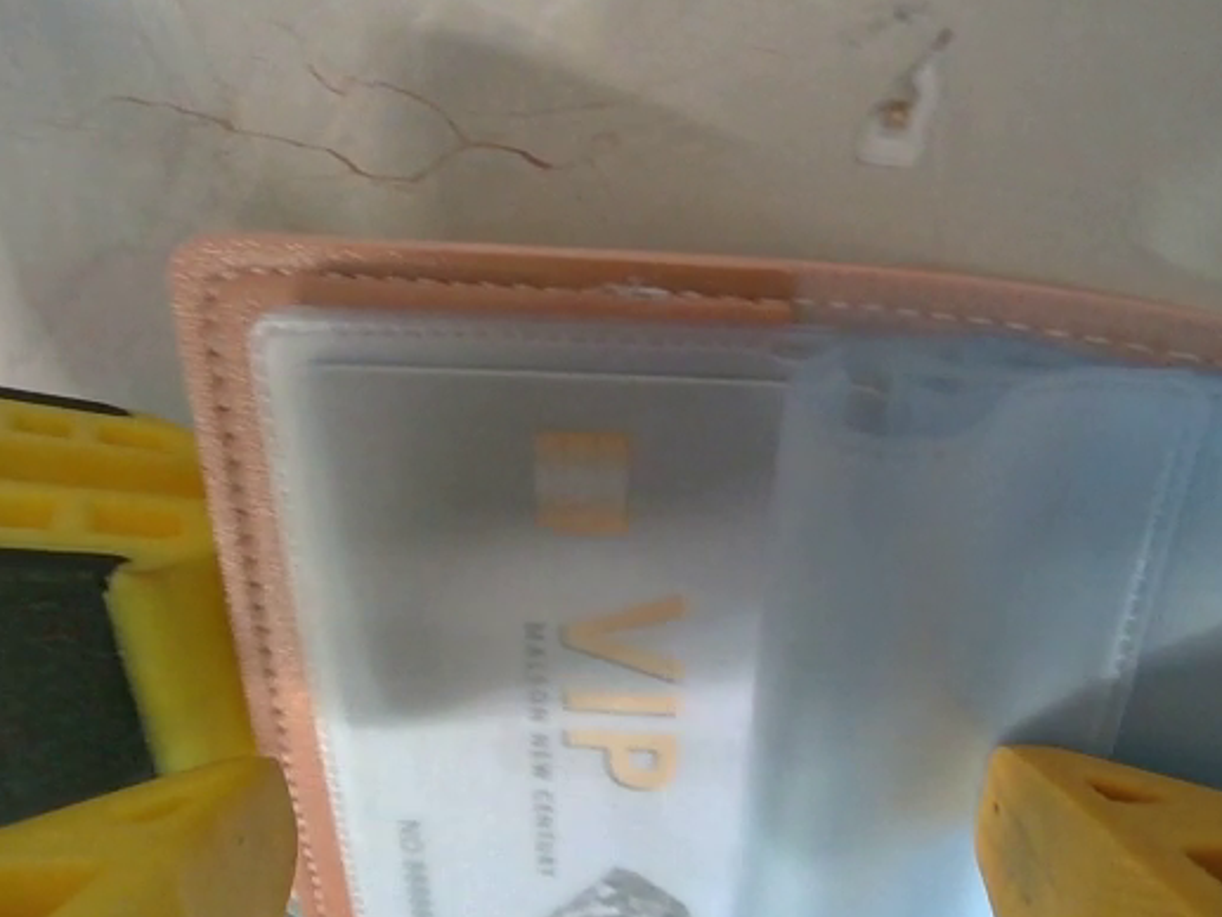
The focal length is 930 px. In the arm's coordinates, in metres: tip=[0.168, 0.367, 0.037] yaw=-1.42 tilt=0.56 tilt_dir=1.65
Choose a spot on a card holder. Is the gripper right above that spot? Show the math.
Card holder: pixel (254, 596)
Going straight down, the gripper lands at: (645, 789)
Offset right in the picture ≈ -0.036 m
Offset up in the picture ≈ 0.020 m
Picture right, in the arm's axes = (cos(yaw), sin(yaw)) = (cos(-1.42), sin(-1.42)) = (0.150, -0.989)
Picture up, in the arm's axes = (-sin(yaw), cos(yaw)) = (0.989, 0.150)
Move = offset right · picture right + offset up · picture up = -0.036 · (0.150, -0.989) + 0.020 · (0.989, 0.150) = (0.014, 0.039) m
Target = tip + move = (0.168, 0.367) + (0.014, 0.039) = (0.182, 0.406) m
Length of the move = √(0.014² + 0.039²) = 0.041 m
Lined up (within 0.02 m)? 0.041 ≥ 0.02, so no
